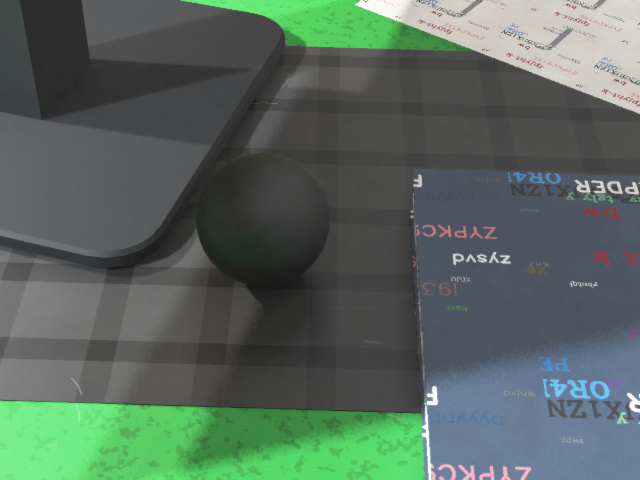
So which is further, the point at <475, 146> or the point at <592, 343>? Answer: point at <475, 146>
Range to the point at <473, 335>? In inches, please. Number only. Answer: 16.4
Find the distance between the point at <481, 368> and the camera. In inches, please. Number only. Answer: 15.9
